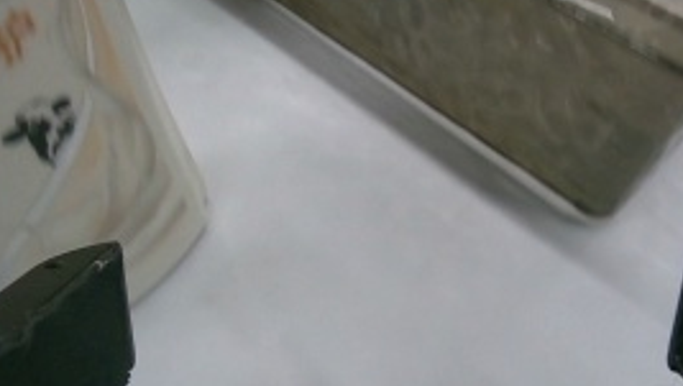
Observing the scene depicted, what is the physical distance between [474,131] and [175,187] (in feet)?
0.414

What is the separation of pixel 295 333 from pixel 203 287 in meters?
0.039

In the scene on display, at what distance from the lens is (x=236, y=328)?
0.197 meters

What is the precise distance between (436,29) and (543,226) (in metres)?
0.089

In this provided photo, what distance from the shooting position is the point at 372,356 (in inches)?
7.54

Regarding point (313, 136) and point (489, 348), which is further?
point (313, 136)

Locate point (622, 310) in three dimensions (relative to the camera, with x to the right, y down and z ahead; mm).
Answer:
(104, 44, 201)

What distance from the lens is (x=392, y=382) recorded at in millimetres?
187

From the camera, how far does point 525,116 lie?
8.36 inches

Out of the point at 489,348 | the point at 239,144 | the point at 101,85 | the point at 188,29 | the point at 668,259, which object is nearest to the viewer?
the point at 101,85

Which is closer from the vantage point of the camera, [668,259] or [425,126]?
[668,259]

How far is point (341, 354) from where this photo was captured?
19.2cm

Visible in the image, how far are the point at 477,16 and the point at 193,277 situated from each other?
14.1 cm

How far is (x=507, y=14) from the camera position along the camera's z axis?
0.190 m

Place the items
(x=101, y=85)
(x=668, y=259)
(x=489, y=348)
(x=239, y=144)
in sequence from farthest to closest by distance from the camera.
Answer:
(x=239, y=144)
(x=668, y=259)
(x=489, y=348)
(x=101, y=85)

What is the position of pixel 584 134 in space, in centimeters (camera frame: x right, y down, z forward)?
(8.6, -2.1, 19.6)

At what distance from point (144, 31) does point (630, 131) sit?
0.231 m

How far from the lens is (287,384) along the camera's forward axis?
0.610ft

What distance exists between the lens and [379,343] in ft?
0.637

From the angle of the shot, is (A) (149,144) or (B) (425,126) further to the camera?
(B) (425,126)

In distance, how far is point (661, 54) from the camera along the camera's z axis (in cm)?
16.0

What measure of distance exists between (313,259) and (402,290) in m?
0.036

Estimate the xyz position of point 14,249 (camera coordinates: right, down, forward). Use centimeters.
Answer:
(-8.6, 1.5, 14.7)
